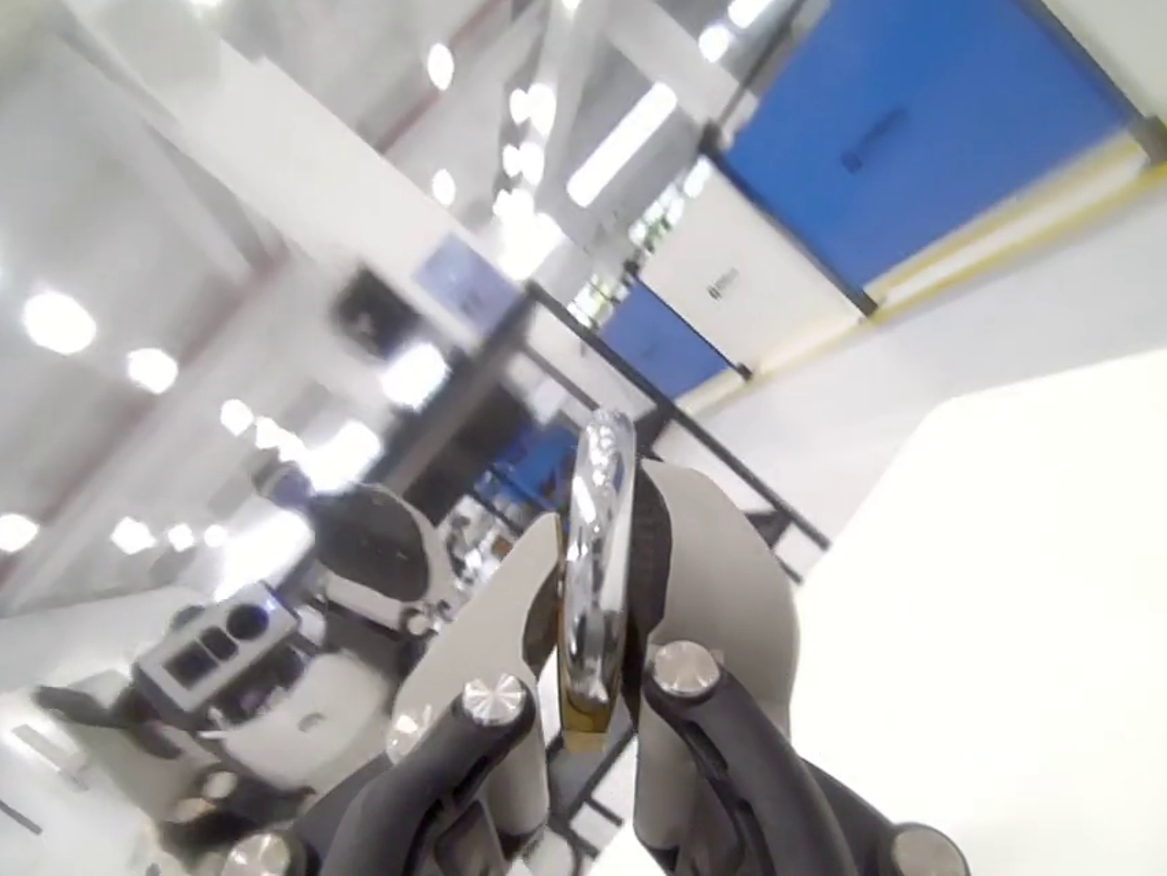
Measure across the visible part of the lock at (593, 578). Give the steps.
Actual size: about 1.0 cm
Edge pixels: (561, 577), (628, 581)
Size in pixels = sqrt((628 - 561)^2 + (581 - 577)^2) = 67 px
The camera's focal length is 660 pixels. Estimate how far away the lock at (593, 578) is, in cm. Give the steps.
Depth = focal length * actual size / size in pixels = 660 * 1.0 / 67 = 9.9 cm
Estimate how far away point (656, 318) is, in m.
3.949
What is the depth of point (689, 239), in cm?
327.4
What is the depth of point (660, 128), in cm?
535.4
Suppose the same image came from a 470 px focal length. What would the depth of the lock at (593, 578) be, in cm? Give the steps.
Depth = focal length * actual size / size in pixels = 470 * 1.0 / 67 = 7.0 cm
